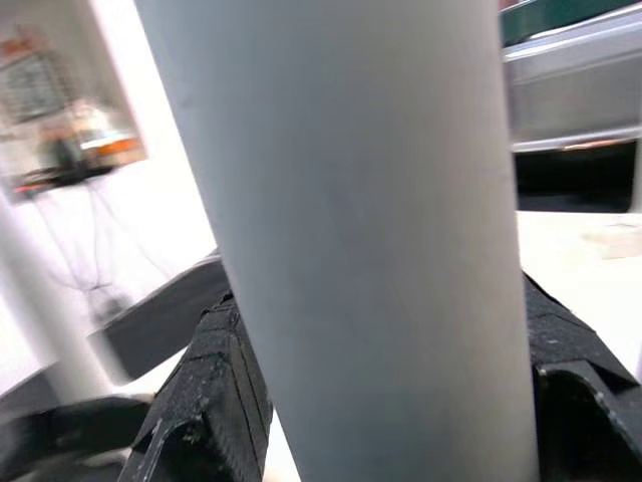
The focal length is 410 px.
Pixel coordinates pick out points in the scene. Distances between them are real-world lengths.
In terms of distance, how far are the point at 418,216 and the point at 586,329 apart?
0.04 metres

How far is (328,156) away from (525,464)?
5.3cm

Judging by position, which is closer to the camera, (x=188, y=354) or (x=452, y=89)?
(x=452, y=89)

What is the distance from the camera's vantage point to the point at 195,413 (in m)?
0.06

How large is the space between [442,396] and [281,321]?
23 mm

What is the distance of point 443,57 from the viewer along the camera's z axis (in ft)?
0.15

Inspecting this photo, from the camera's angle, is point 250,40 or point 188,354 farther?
point 188,354

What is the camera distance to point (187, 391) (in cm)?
6.2

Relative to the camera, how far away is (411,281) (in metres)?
0.05

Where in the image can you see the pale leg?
(351, 231)

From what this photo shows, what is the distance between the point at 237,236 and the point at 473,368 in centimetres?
3.5

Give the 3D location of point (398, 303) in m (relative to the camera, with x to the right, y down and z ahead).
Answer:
(0.009, 0.008, 0.050)

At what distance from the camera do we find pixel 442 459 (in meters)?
0.06

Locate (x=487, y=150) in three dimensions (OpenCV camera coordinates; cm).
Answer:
(2.0, -1.0, 4.9)

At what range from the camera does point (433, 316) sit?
0.168ft

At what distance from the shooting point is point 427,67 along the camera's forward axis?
0.04 metres

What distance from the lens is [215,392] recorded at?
0.06 meters
